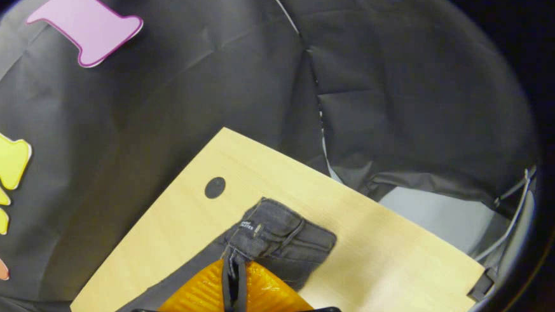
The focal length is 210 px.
Point (388, 169) lies at roughly 37.9 inches from the camera.
The camera is separated from point (201, 31) by 15.7 inches.
Point (112, 133) lies at roughly 13.2 inches from the camera.
From the lens, point (367, 224) is about 10.0 inches away.
Judging by eye, point (281, 62) is 22.4 inches from the camera.
The 3D distance between point (281, 62) and point (388, 169) comes to 31.2 inches.
Point (137, 302) appears at a camera distance of 10.0 inches.
Point (167, 47) lies at roughly 14.3 inches from the camera.
